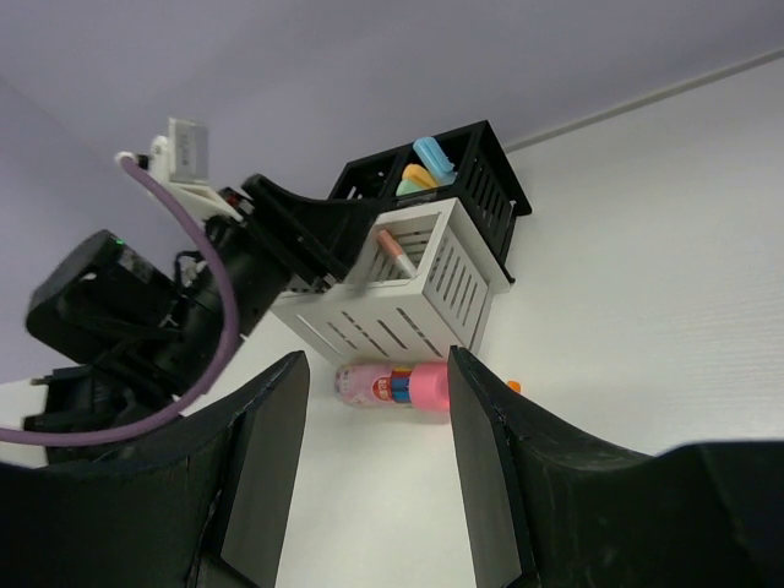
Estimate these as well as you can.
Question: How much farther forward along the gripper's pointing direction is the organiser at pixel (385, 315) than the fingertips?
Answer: 17.4 cm forward.

